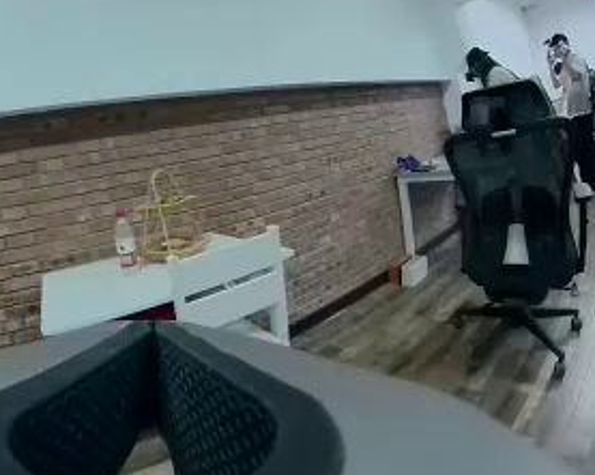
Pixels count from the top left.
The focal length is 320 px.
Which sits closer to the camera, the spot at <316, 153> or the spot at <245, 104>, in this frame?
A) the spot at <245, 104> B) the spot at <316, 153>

A

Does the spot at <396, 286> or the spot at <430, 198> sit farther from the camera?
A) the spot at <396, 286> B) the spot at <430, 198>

B

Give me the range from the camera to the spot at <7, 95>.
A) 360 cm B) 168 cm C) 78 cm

C

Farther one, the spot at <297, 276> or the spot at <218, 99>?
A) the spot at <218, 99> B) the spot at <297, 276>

B

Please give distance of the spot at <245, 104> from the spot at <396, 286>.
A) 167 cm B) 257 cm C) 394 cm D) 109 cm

A

